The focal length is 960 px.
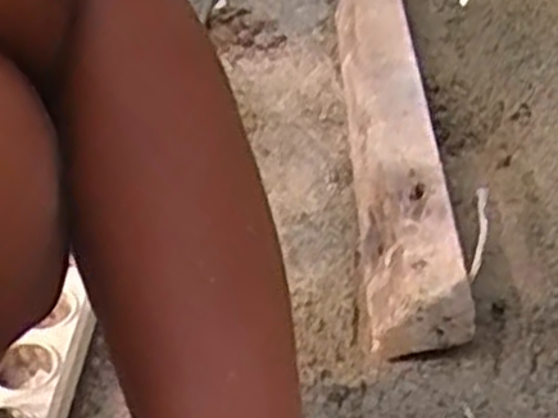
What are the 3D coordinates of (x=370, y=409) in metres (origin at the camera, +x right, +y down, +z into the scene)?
(0.058, 0.127, 0.596)

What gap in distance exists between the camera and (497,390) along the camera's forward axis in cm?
59.4

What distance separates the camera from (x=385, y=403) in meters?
0.60

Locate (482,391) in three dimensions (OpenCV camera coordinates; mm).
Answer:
(130, 117, 596)

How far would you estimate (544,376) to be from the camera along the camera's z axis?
1.964ft

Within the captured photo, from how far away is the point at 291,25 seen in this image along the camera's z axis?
983 millimetres

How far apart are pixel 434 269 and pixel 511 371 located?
8.3 cm

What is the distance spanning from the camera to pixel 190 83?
1.075 feet

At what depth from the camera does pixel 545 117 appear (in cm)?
70.9

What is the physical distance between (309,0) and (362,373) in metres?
0.52

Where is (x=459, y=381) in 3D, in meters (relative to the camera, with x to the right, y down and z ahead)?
(0.117, 0.111, 0.606)

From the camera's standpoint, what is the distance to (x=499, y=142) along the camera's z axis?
0.75m

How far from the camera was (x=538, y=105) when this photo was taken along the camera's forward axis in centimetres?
72.1

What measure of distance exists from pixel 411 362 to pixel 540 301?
99 millimetres

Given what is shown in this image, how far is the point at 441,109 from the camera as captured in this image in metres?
0.78
